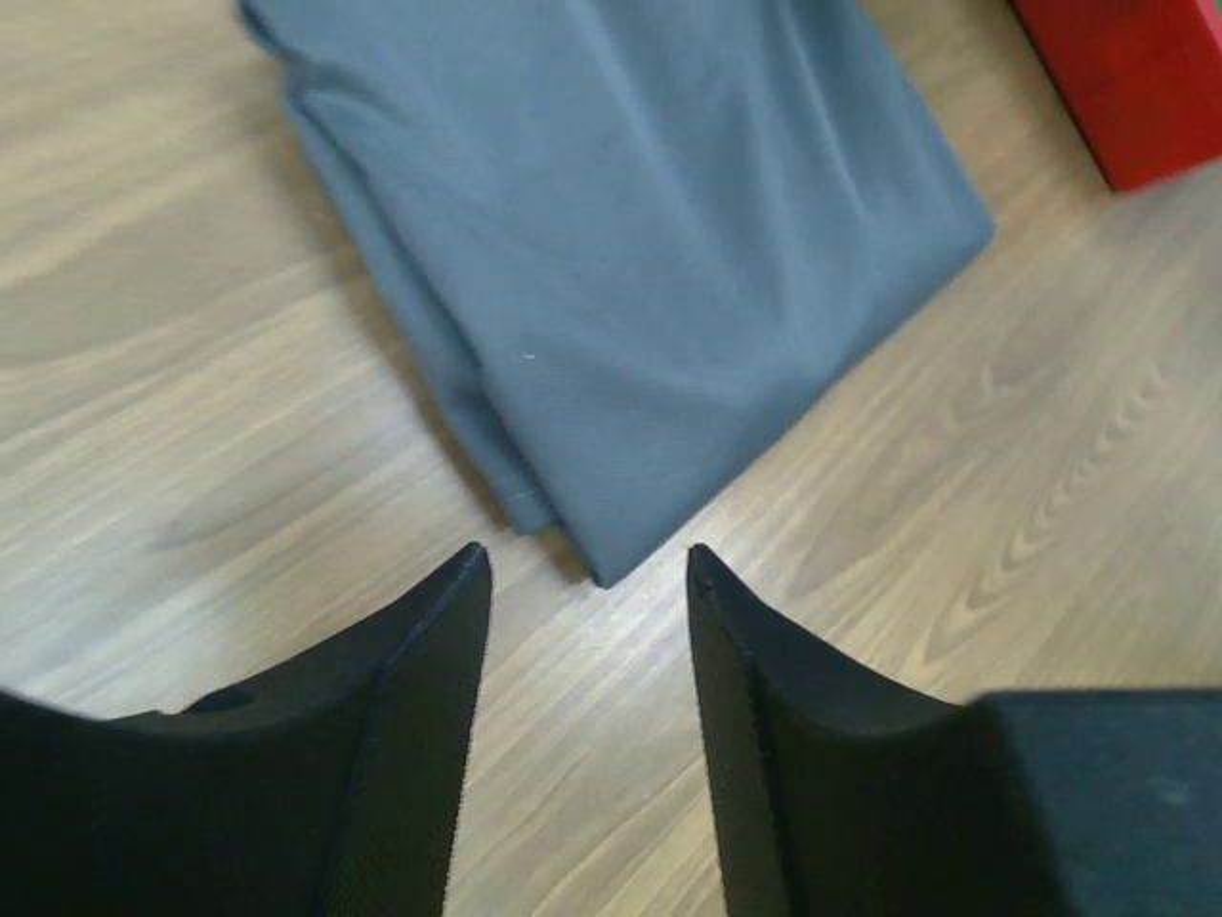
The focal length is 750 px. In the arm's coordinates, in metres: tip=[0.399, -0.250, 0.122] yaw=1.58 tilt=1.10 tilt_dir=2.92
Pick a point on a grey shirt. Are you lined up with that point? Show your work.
Grey shirt: pixel (631, 287)
Going straight down, the gripper lands at: (464, 576)
Gap right in the image ≈ 0.045 m
Gap up in the image ≈ 0.095 m
Image right, in the arm's axes = (cos(yaw), sin(yaw)) = (cos(1.58), sin(1.58)) = (-0.009, 1.000)
Image up, in the arm's axes = (-sin(yaw), cos(yaw)) = (-1.000, -0.009)
Move = gap right × image right + gap up × image up = 0.045 × (-0.009, 1.000) + 0.095 × (-1.000, -0.009) = (-0.095, 0.044) m
New position = tip + move = (0.399, -0.250) + (-0.095, 0.044) = (0.304, -0.206) m
Distance to move = √((-0.095)² + 0.044²) = 0.105 m
Lined up (within 0.02 m)? 0.105 ≥ 0.02, so no
